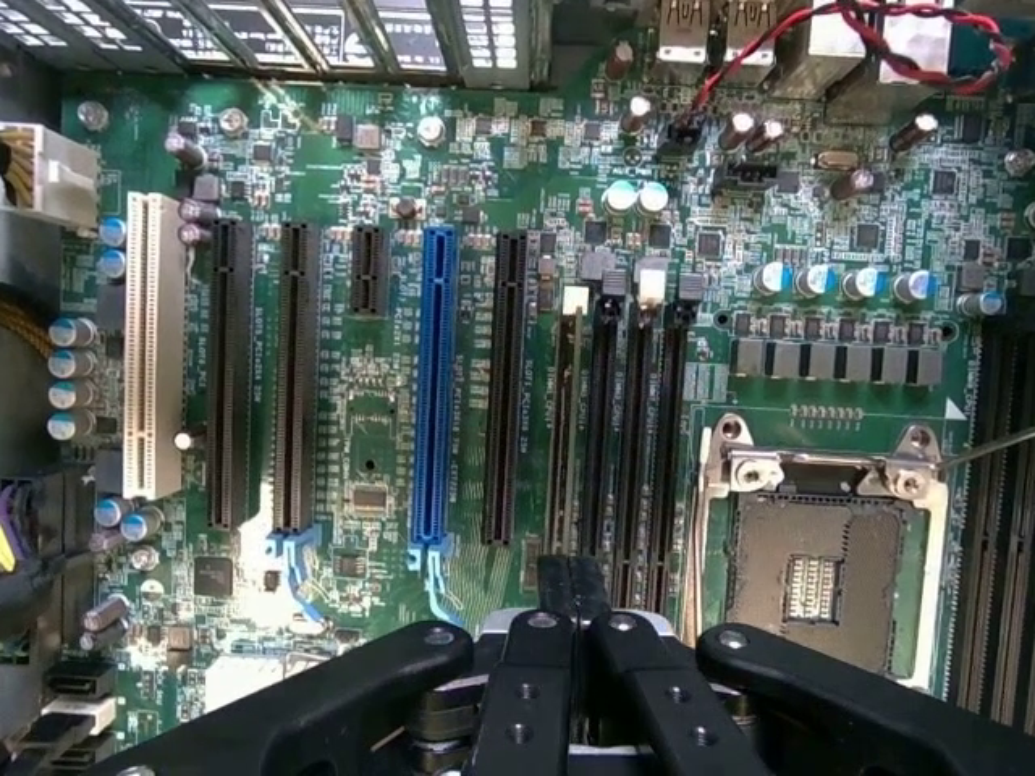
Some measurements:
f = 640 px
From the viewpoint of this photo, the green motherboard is 7.3 in away.
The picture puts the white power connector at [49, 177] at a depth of 6.5 in.
